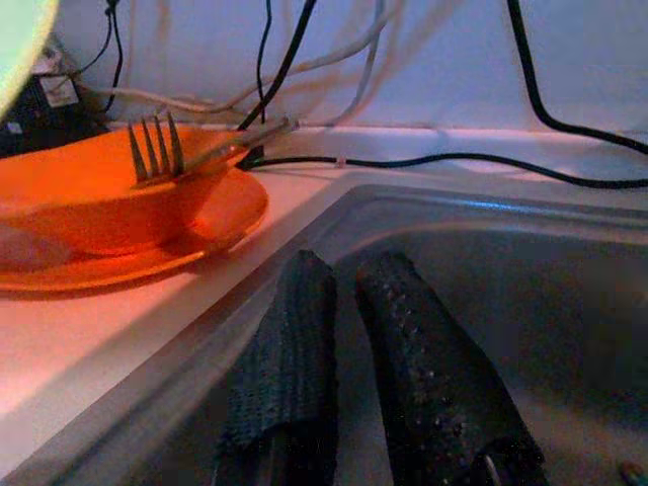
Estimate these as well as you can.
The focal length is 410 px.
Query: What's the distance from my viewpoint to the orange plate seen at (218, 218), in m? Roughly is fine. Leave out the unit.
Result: 0.30
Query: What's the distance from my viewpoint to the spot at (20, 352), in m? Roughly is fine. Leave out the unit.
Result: 0.19
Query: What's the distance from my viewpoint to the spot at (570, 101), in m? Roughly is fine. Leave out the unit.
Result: 0.30
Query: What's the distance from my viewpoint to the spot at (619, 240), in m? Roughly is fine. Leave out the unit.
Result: 0.25
